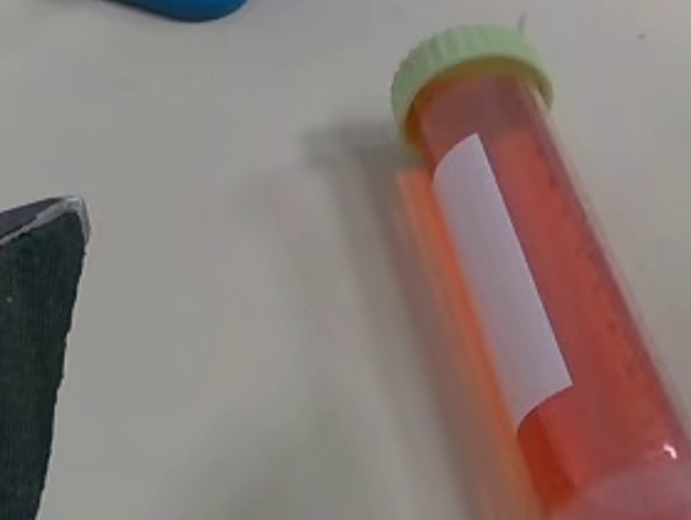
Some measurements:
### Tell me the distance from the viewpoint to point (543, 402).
~15.2 cm

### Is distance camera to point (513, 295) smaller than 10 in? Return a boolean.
true

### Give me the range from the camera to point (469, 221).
~17.6 cm

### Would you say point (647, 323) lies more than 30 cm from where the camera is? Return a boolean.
false

